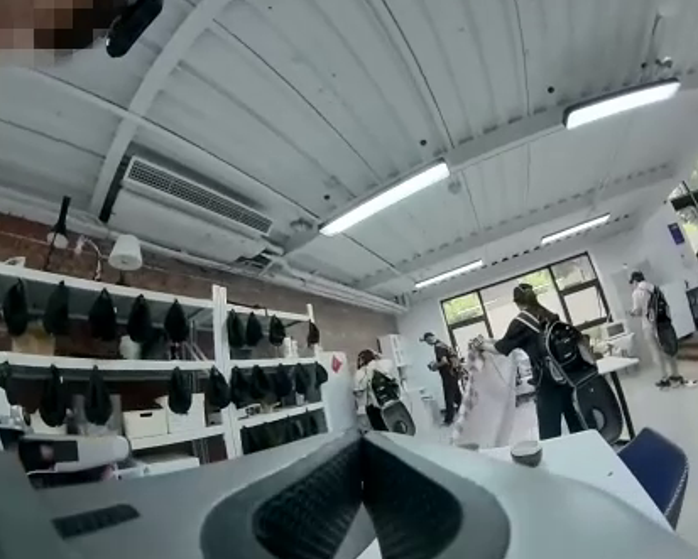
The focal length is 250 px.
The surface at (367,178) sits 8ft from the camera.
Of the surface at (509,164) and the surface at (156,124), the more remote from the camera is the surface at (509,164).
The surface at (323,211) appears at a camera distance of 9ft.
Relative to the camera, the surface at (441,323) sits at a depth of 17ft.
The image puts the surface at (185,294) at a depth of 8ft.
